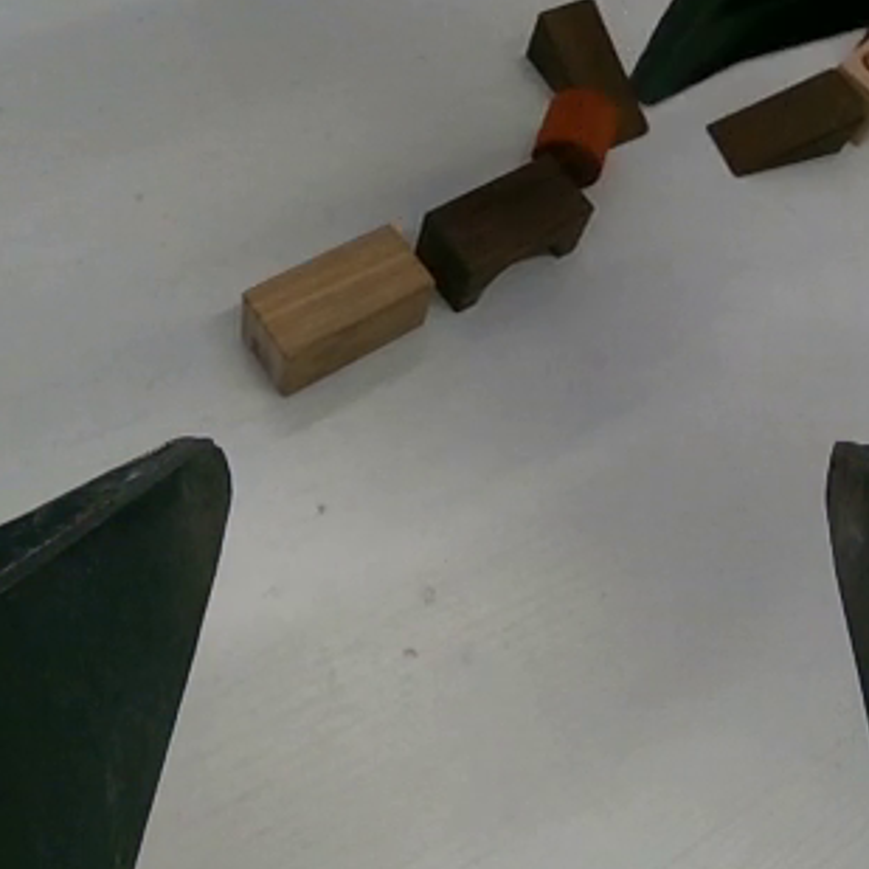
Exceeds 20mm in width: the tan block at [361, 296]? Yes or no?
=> Yes.
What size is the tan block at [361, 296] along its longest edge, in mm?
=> Roughly 65mm.
